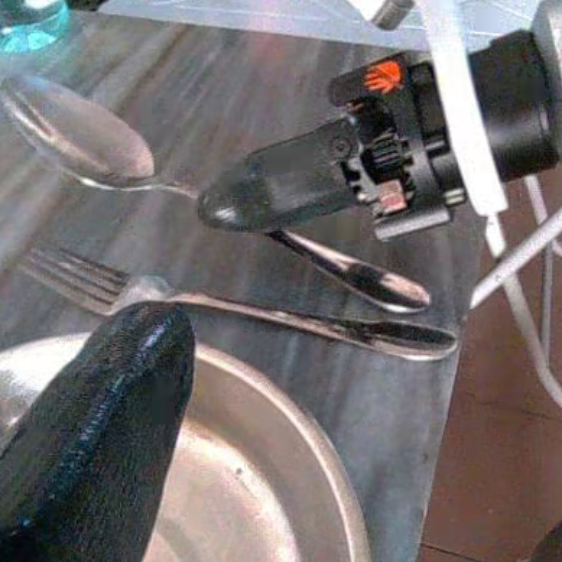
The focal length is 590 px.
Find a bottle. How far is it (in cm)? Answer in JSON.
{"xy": [10, 5], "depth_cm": 37.3}
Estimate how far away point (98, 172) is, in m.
0.240
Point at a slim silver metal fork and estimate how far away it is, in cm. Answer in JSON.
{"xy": [94, 286], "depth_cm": 24.2}
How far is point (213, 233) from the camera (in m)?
0.263
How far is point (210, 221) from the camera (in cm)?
23.8
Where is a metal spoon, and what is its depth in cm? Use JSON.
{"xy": [74, 132], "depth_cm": 23.8}
